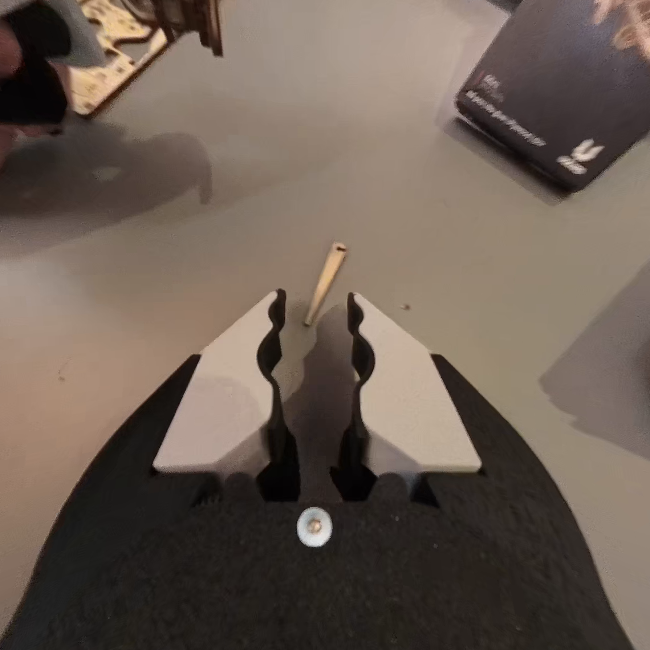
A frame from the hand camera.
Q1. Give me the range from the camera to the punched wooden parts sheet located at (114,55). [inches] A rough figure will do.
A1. 8 in.

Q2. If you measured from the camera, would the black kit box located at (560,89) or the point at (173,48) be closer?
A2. The black kit box located at (560,89).

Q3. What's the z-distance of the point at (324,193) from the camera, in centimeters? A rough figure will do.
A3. 18 cm.

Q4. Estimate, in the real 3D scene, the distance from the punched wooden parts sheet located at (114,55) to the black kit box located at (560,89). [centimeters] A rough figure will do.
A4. 28 cm.

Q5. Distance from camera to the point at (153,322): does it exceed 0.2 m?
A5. No.

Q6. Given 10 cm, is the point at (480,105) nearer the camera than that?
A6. No.

